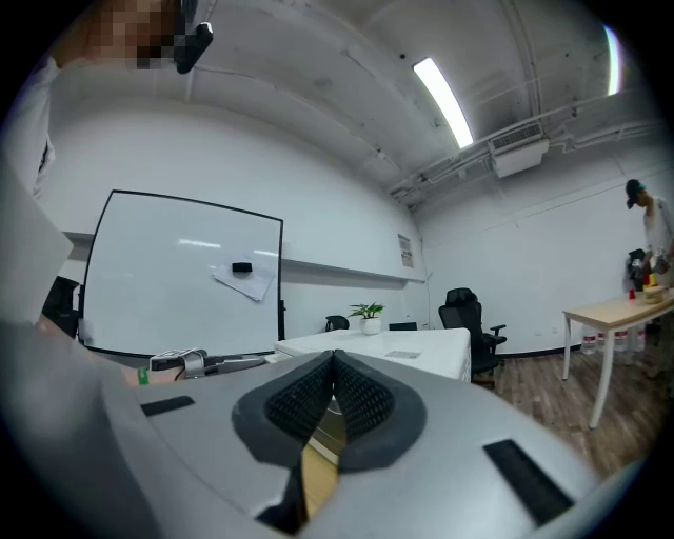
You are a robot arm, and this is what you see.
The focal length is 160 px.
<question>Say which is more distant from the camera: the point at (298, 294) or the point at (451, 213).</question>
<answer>The point at (451, 213), it's more distant.</answer>
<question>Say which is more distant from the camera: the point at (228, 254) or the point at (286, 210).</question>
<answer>The point at (286, 210), it's more distant.</answer>
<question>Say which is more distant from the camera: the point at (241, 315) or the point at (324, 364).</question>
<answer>The point at (241, 315), it's more distant.</answer>
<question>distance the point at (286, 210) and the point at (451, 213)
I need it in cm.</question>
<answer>My estimate is 289.0 cm.</answer>
